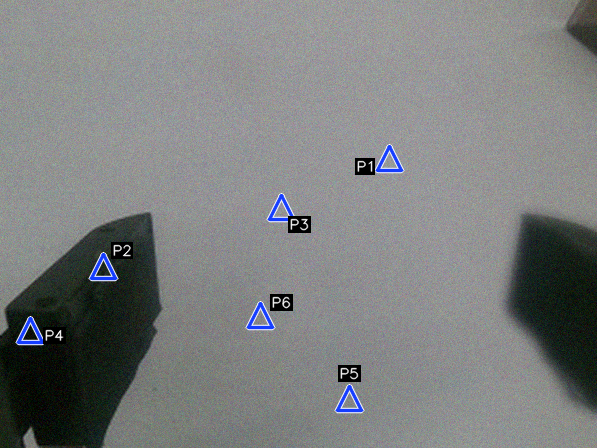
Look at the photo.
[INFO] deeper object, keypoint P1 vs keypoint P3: keypoint P1
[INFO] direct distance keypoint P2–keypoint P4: 1.5 cm
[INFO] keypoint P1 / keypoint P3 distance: 7.2 cm
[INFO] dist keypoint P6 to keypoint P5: 4.4 cm
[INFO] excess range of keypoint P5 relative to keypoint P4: 9.5 cm
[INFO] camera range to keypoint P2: 7.6 cm
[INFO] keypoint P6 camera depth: 17.4 cm
